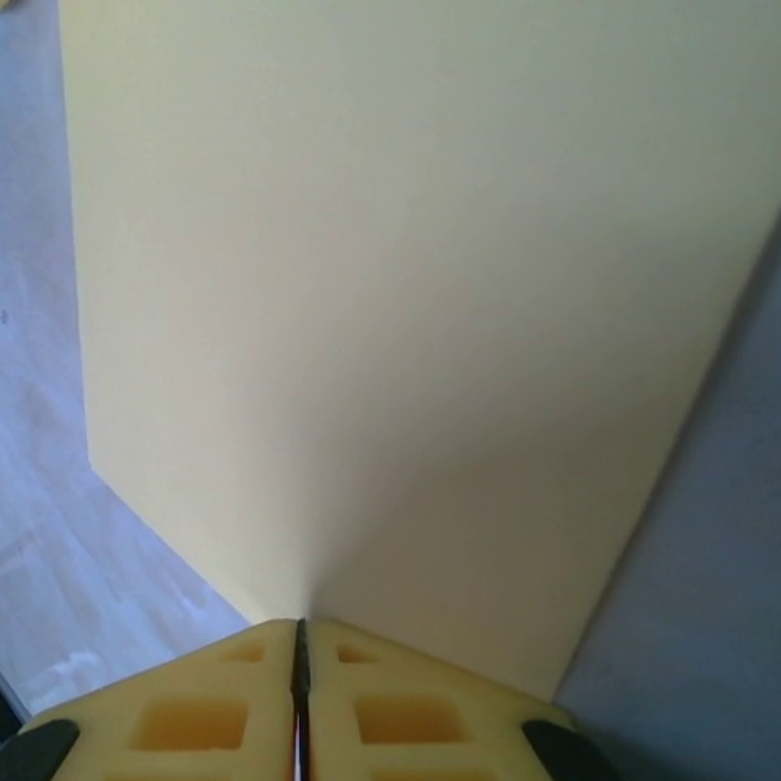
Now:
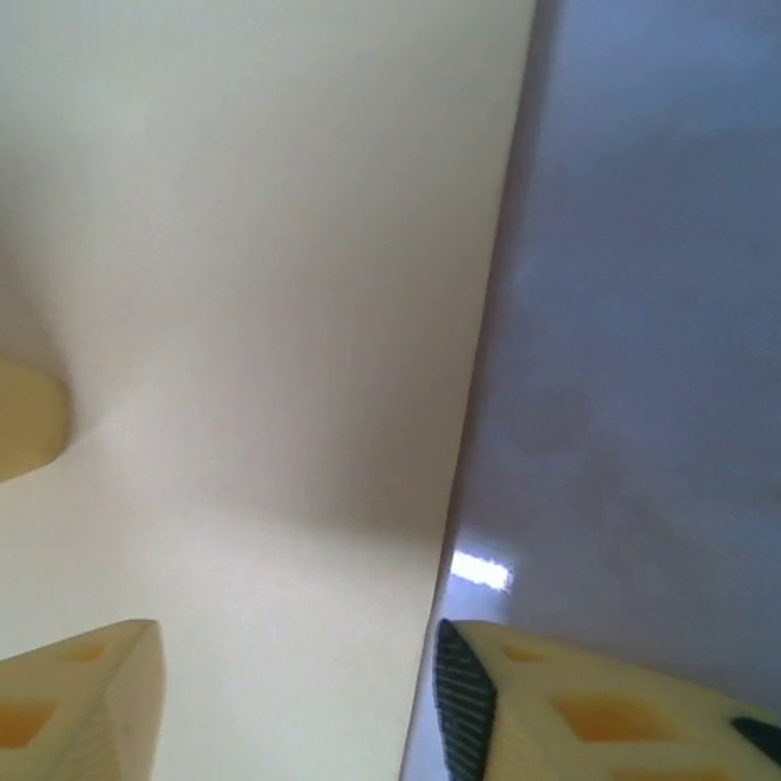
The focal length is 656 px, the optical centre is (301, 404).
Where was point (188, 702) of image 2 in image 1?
[188, 498]
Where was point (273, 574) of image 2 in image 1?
[325, 243]
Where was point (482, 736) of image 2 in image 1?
on the gripper
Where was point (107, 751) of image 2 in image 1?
on the gripper
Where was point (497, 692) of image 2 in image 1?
on the gripper
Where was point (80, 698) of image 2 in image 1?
on the gripper
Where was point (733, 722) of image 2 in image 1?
on the gripper
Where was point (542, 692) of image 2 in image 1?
on the gripper
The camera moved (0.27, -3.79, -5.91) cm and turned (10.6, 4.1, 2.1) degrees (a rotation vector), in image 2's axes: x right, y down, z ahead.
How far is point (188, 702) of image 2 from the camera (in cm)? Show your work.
Match in image 1: (188, 498)
Lens distortion: small
Without the rotation = (188, 498) rotated by (-10.6, -4.1, -2.1) degrees = (138, 635)
Disparity in y = 635 − 702 = -67 px
Pixels from centre = 635 − 404 = 231 px
Depth = (focal length × move down − pixels from centre × move ahead) / disparity = (656 × (-3.79) − 231 × (-5.91)) / (-67) = (-2486.24 − (-1365.21)) / (-67) = -1121.03 / (-67) = 16.7 cm
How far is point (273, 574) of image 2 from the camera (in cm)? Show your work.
Match in image 1: (325, 243)
Lens distortion: small
Without the rotation = (325, 243) rotated by (-10.6, -4.1, -2.1) degrees = (274, 368)
Disparity in y = 368 − 574 = -206 px
Pixels from centre = 368 − 404 = -36 px
Depth = (focal length × move down − pixels from centre × move ahead) / disparity = (656 × (-3.79) − (-36) × (-5.91)) / (-206) = (-2486.24 − 212.76) / (-206) = -2699 / (-206) = 13.1 cm
